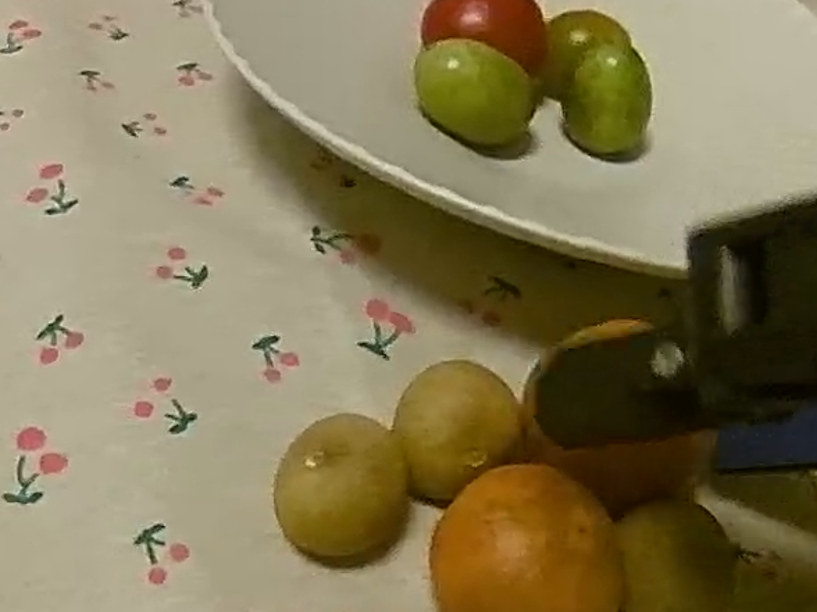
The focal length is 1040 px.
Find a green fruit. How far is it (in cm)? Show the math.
Pixel: (474, 93)
Endpoints: (416, 61), (528, 123)
Size in pixels = sqrt((528 - 416)^2 + (123 - 61)^2) = 128 px
Real size ≈ 3.5 cm
Depth = focal length * real size / size in pixels = 1040 * 3.5 / 128 = 28.4 cm
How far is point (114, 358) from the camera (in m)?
0.22
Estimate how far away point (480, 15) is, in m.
0.28
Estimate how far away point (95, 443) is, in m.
0.21
